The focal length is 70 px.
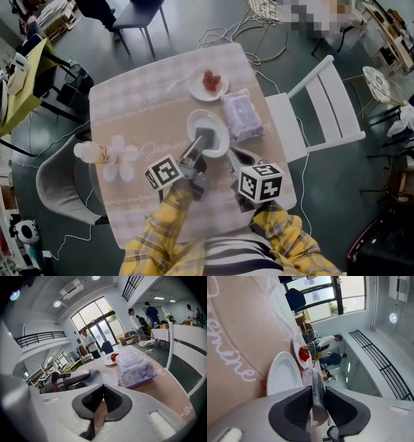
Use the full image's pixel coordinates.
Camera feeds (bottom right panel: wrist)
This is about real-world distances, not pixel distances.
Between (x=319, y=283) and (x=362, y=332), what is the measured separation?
3.777m

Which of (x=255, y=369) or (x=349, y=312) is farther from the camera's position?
(x=349, y=312)

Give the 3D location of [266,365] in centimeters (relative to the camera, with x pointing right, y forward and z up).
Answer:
(-7.3, 11.6, -1.1)

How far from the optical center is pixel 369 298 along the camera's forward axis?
2.471m

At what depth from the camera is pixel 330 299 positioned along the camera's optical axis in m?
2.933

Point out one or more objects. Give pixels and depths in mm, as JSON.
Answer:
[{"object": "plate", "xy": [282, 374], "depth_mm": 145}]

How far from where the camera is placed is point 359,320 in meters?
3.554

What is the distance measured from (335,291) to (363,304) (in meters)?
2.028

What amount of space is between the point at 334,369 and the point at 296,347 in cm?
551.2

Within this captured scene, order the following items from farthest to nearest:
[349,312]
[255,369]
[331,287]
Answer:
1. [349,312]
2. [331,287]
3. [255,369]

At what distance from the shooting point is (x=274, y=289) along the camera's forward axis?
0.577ft

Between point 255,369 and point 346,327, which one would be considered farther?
point 346,327

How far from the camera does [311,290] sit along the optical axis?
2.555 metres

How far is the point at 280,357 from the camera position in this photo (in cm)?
14.0

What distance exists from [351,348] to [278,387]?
404.9 centimetres

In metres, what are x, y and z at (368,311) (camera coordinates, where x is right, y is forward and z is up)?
(3.504, 3.059, 2.848)

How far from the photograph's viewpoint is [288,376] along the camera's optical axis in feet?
0.546

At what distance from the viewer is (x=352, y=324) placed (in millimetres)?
3738
